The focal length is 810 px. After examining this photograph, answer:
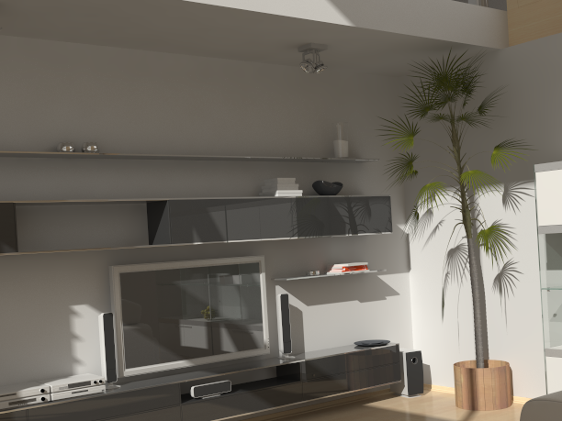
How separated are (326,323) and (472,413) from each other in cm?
132

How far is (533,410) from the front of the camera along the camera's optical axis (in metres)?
3.58

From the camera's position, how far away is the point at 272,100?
6.28 metres

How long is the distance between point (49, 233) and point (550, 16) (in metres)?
3.87

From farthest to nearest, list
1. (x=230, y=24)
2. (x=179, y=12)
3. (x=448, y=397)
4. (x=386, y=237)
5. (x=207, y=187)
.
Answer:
(x=386, y=237), (x=448, y=397), (x=207, y=187), (x=230, y=24), (x=179, y=12)

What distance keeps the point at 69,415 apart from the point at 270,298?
6.10ft

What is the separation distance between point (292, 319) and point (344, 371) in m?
0.56

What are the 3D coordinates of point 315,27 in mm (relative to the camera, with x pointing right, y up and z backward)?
(223, 1178, -5320)

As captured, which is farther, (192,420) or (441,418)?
(441,418)

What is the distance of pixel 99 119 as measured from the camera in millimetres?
5407

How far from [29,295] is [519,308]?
11.6 ft

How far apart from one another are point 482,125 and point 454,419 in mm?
2285

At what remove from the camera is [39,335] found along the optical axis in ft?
16.6

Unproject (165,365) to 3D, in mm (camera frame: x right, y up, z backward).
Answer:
(-779, -1049, -5467)

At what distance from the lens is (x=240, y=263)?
5.89m

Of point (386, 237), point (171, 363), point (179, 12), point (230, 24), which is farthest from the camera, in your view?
point (386, 237)

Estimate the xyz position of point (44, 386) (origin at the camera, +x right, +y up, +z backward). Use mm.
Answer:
(-1402, -1046, -4793)

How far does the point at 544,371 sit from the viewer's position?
5976 millimetres

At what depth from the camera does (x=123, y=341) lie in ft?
17.4

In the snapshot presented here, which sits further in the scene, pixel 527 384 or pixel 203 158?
pixel 527 384

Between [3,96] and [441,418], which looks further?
[441,418]

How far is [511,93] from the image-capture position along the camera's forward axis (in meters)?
6.18

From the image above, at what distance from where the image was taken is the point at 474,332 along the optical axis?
21.3 feet
